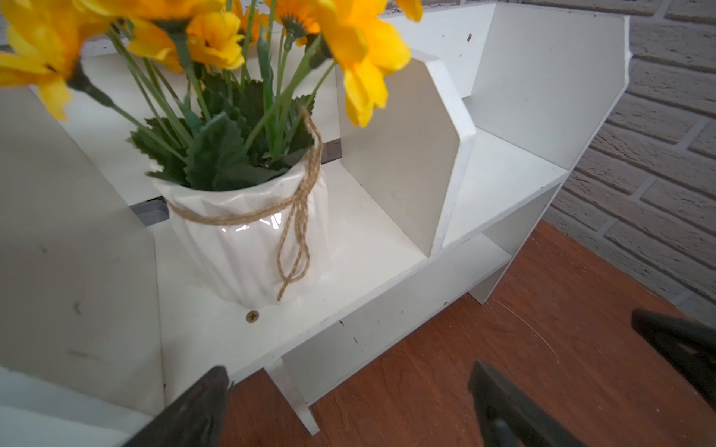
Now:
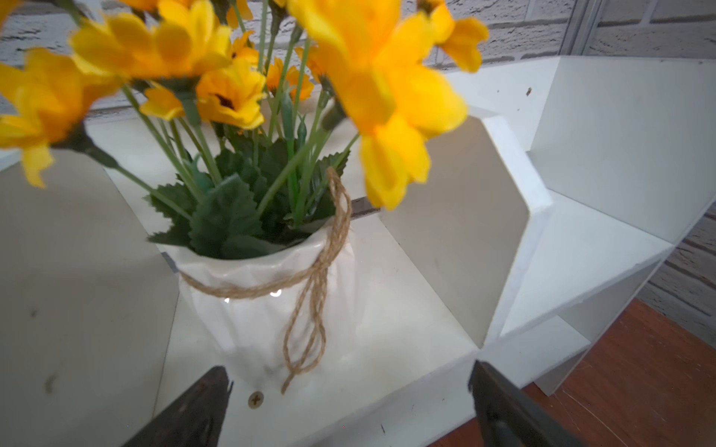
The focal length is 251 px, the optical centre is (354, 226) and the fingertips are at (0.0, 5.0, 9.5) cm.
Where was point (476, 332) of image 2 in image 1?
[424, 245]
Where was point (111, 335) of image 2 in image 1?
[109, 274]
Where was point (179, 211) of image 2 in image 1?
[170, 149]
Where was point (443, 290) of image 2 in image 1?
[399, 218]
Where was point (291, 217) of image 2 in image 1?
[269, 155]
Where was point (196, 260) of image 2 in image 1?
[192, 193]
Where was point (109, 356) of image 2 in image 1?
[113, 290]
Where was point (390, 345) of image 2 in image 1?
[360, 263]
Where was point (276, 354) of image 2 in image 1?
[269, 271]
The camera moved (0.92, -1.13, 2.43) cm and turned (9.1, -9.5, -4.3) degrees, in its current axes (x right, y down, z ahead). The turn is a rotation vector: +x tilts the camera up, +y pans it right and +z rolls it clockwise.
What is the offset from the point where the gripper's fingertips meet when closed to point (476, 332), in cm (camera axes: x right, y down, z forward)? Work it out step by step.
Match in image 1: (424, 245)
Lens distortion: small, but non-square pixels can throw off triangulation
Depth ~ 14.7 cm
Right of the camera ~ 7.2 cm
Down from the camera ~ 5.8 cm
From the fingertips = (right, down, depth) - fingertips = (7.2, 5.8, 14.7) - (0.0, 5.0, 9.5) = (7.2, 0.8, 5.2) cm
Between the fingers? no
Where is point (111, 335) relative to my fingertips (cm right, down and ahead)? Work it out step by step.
Match in image 1: (109, 274)
Lens distortion: small
Corrected for the turn = (109, 274) rotated by (-9.1, 9.5, 4.3) degrees = (169, 292)
Shift in x = 169 - 111 = 58 px
Pixels from centre = 169 - 354 = -185 px
Depth = (focal length * move right - pixels from centre * move ahead) / shift = (251 * 0.92 - (-185) * 2.43) / 58 = (230.92 - (-449.55)) / 58 = 680.47 / 58 = 11.7 cm
Right of the camera ~ -11.4 cm
Down from the camera ~ 4.8 cm
From the fingertips = (right, down, depth) - fingertips = (-11.4, 4.8, 11.7) - (0.0, 5.0, 9.5) = (-11.4, -0.2, 2.2) cm
Between the fingers? no
